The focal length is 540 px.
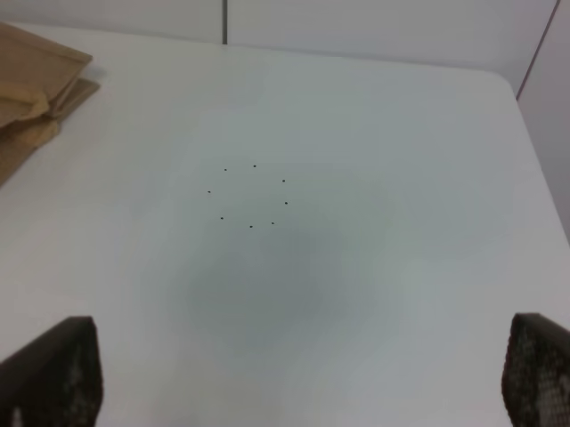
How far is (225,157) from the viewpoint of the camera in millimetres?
564

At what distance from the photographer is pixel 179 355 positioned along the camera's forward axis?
1.355 feet

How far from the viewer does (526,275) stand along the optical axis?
48.8 cm

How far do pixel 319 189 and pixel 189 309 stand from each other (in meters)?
0.182

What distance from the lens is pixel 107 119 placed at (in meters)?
0.593

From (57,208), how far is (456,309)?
1.200 ft

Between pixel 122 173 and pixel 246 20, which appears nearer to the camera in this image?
pixel 122 173

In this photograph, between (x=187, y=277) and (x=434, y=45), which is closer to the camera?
(x=187, y=277)

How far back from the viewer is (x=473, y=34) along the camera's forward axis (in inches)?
27.68

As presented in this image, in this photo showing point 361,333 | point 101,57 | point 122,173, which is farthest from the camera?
point 101,57

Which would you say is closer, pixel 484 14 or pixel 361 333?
pixel 361 333

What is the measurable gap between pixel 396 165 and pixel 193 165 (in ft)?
0.697

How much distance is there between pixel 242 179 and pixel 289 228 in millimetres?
78

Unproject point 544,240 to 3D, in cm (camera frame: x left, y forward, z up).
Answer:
(-24.3, 51.8, -2.5)

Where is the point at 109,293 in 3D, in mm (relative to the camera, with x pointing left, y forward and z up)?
(144, 446, -64)

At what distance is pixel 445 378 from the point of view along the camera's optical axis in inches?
16.32

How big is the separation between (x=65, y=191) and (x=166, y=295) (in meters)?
0.159

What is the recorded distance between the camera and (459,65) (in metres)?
0.732

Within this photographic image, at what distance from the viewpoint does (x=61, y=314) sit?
431 mm

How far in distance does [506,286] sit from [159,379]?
300mm

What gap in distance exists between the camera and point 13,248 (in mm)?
470

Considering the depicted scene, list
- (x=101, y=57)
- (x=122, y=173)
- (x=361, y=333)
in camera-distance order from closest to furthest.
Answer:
(x=361, y=333)
(x=122, y=173)
(x=101, y=57)

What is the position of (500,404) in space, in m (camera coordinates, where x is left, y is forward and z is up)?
(-0.157, 0.403, -0.140)
